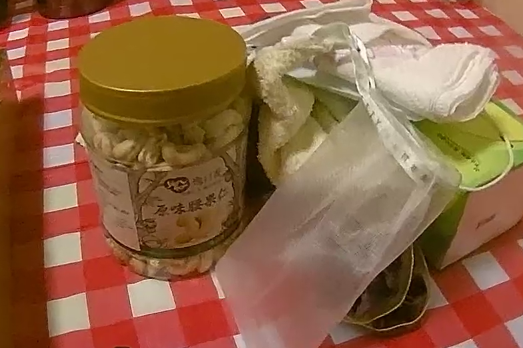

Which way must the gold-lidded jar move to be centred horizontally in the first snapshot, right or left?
right
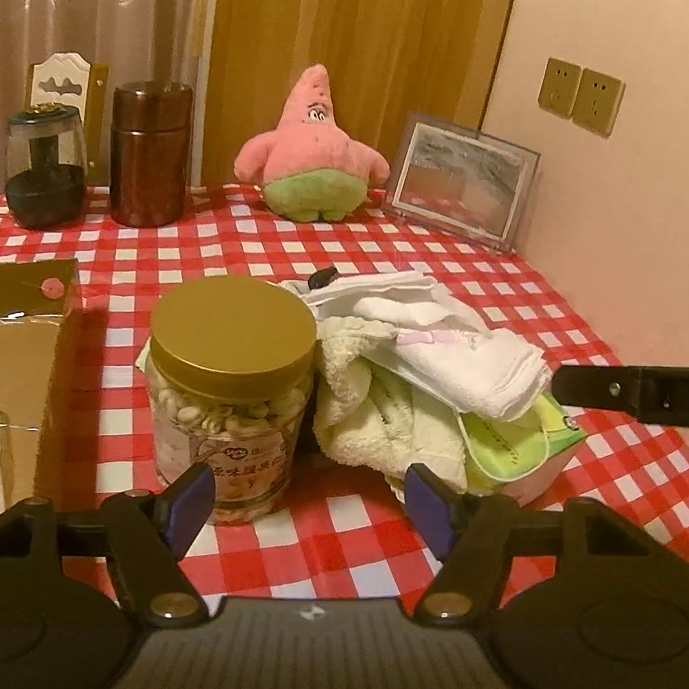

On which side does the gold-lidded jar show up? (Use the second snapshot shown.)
left
